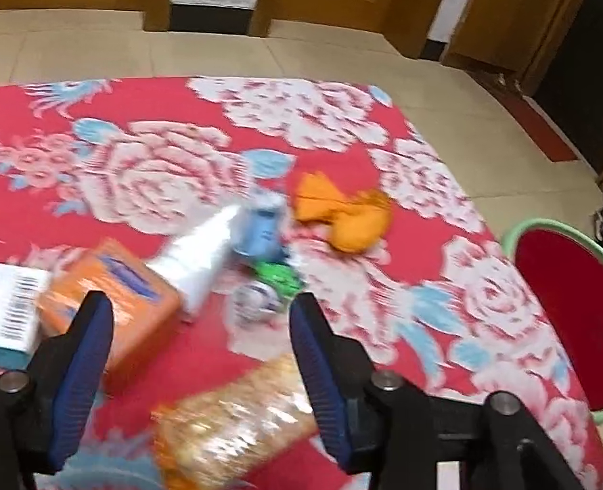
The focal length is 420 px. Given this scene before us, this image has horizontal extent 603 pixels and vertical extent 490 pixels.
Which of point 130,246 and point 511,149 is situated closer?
point 130,246

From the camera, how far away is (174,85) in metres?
0.326

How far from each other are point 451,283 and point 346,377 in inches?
8.74

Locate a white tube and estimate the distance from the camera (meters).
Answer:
(204, 248), 0.206 meters

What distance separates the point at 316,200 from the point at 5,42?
1.574 metres

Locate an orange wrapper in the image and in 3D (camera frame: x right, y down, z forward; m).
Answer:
[346, 210], at (0.030, -0.022, 0.269)

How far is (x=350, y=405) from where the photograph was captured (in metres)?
0.080

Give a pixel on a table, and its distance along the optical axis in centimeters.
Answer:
(346, 124), 36.9 centimeters

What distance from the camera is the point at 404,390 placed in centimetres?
8.1

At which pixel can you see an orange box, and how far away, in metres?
(124, 302), 0.155 metres

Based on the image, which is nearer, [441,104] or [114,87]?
[114,87]

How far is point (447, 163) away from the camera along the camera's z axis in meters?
1.469

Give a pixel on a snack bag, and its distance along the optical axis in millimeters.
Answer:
(237,429), 165 millimeters

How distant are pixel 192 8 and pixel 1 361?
5.398 feet

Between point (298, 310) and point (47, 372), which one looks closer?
point (47, 372)

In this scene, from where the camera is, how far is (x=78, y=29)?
1.301m

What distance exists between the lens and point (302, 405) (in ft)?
0.587

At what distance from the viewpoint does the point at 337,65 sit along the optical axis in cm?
167.8

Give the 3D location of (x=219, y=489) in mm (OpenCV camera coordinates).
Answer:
(-28, 104, 151)

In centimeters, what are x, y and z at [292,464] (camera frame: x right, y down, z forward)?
(0.1, 10.5, 18.0)

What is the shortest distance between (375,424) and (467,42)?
8.138 ft

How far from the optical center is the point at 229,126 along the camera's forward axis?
315 millimetres
